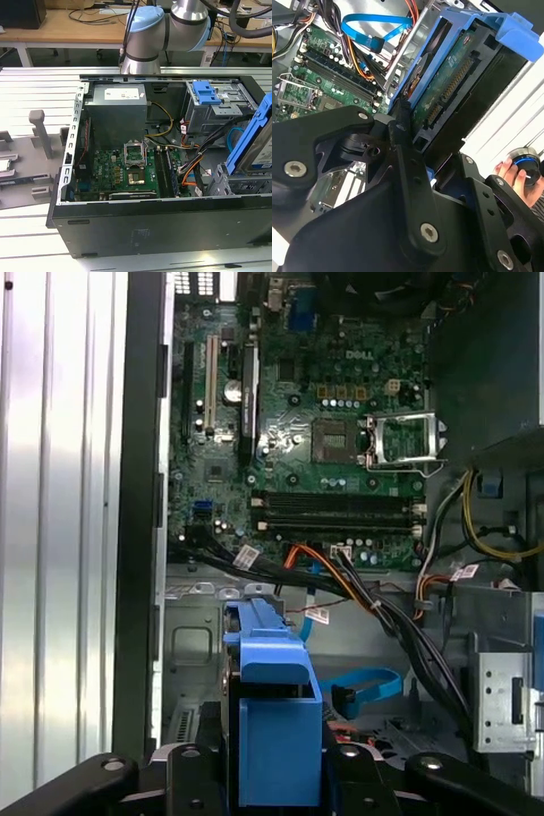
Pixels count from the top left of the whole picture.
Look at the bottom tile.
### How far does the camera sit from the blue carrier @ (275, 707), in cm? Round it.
11cm

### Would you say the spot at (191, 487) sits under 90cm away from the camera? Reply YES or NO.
YES

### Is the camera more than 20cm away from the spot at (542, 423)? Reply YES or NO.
YES

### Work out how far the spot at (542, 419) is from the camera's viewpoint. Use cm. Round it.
30cm

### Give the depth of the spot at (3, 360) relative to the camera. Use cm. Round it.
41cm

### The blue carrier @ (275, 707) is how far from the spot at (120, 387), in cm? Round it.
40cm

